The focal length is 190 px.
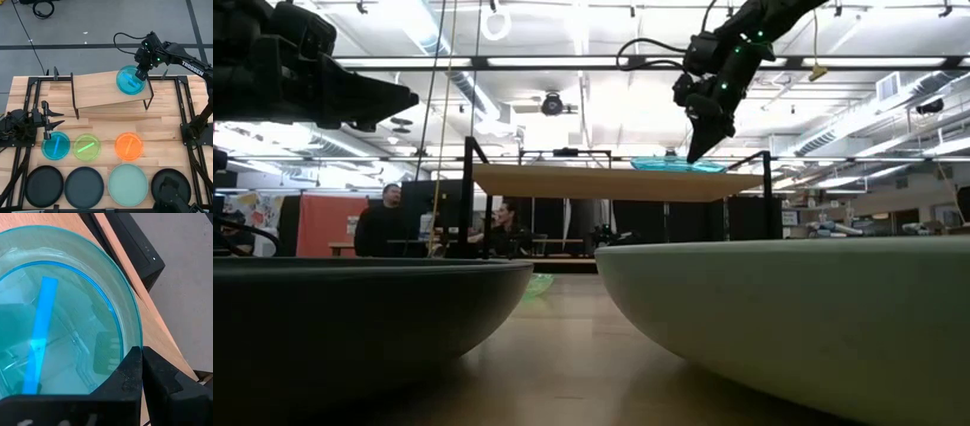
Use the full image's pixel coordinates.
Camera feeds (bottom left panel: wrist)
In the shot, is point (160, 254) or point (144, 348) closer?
point (144, 348)

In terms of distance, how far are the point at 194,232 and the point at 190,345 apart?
0.823m

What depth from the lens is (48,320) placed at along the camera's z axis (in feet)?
0.537

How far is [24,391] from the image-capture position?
15.5 cm

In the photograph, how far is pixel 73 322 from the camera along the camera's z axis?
162 mm

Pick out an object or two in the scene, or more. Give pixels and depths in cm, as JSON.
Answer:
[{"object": "blue plate", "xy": [38, 328], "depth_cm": 16.3}]

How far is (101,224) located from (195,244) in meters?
1.256

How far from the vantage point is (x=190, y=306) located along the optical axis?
4.021ft

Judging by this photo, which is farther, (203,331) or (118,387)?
(203,331)

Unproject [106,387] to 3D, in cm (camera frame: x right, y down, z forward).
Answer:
(0.0, 2.2, 6.1)

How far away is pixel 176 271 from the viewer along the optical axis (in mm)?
1274

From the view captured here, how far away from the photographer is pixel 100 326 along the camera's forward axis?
0.510ft

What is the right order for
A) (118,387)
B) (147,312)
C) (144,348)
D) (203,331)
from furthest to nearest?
(203,331) → (147,312) → (144,348) → (118,387)

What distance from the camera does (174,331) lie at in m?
1.195

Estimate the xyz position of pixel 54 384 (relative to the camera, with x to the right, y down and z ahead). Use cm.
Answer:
(-4.1, 5.2, 15.6)

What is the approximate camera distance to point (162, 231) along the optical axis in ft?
4.378

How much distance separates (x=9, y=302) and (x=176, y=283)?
124.6 centimetres

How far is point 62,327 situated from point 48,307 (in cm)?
2.0
